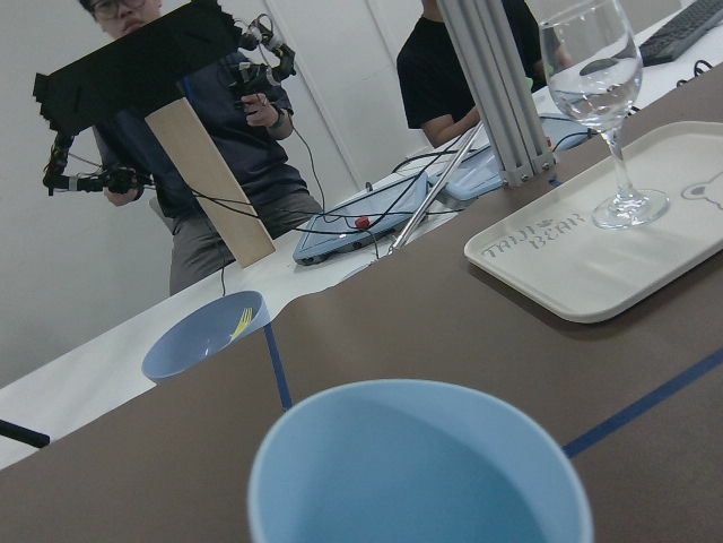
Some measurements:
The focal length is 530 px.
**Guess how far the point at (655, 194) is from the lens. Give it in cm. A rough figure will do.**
52 cm

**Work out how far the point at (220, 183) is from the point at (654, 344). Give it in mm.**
999 mm

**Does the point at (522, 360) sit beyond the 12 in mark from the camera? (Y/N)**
Y

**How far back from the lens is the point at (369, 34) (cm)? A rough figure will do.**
245 cm

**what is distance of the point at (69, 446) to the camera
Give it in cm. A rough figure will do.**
62 cm

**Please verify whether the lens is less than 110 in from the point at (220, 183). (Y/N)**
Y

